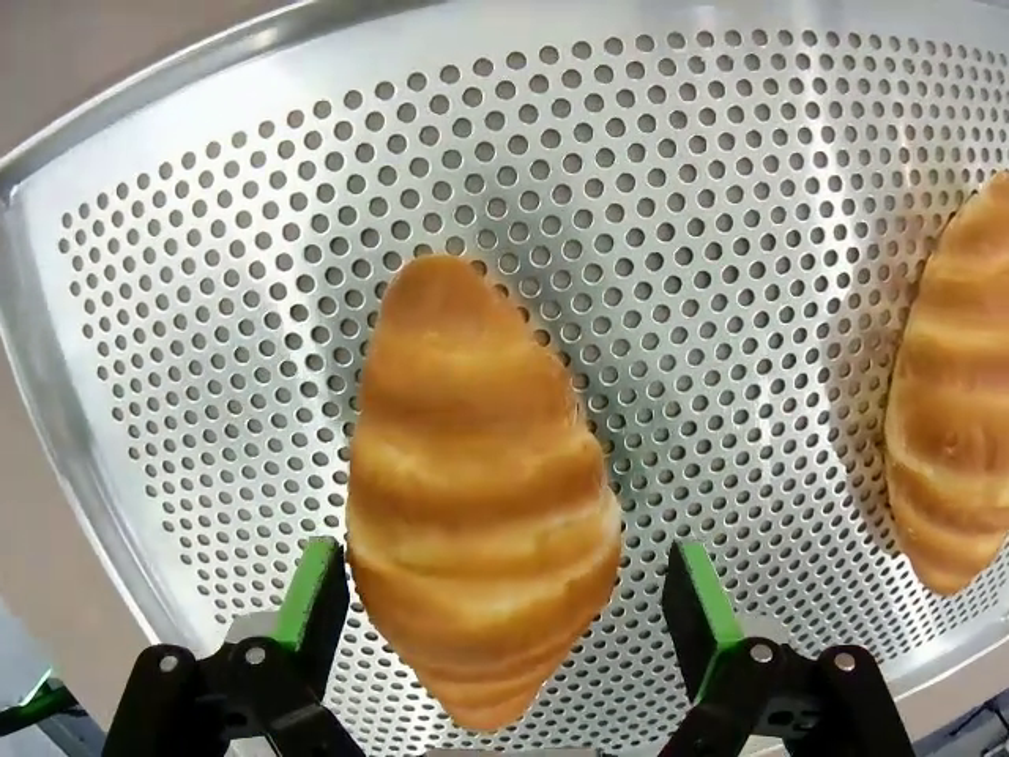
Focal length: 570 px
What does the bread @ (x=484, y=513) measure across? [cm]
About 6.0 centimeters
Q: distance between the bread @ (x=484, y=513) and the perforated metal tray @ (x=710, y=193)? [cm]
About 9.7 centimeters
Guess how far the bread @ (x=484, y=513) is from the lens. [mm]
About 116 millimeters
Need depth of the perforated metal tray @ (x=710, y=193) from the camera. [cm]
About 13.6 centimeters
